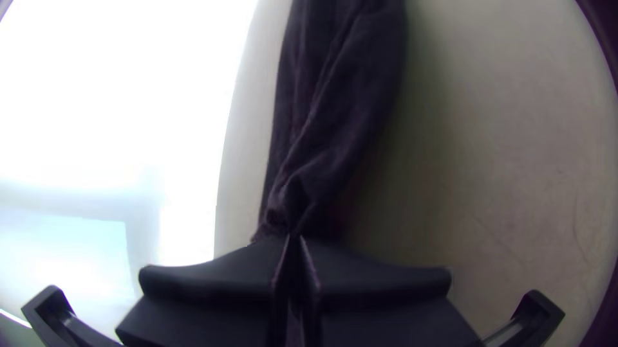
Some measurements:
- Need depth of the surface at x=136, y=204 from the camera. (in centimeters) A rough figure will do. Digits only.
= 46
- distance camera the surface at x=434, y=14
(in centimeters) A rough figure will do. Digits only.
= 9
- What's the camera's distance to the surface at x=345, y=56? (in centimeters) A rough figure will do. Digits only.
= 11
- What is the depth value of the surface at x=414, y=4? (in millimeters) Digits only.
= 101
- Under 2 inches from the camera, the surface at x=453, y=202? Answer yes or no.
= no
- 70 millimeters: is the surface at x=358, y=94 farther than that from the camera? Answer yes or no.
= yes
